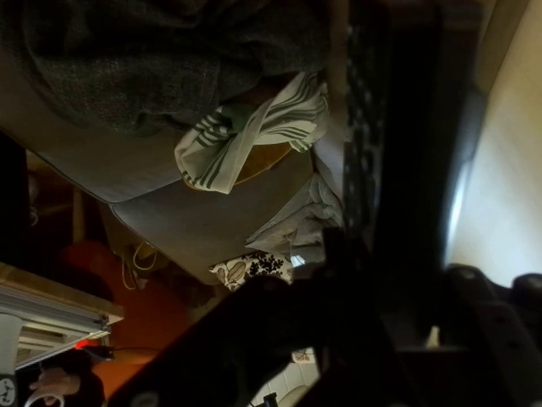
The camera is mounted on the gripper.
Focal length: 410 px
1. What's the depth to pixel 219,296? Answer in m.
1.804 metres.
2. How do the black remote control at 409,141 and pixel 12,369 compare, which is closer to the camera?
The black remote control at 409,141.
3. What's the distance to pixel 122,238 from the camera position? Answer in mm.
1423 millimetres.
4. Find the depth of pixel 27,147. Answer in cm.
82.5 centimetres.
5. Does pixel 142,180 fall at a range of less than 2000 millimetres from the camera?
Yes.
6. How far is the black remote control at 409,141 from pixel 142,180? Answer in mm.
994 millimetres.
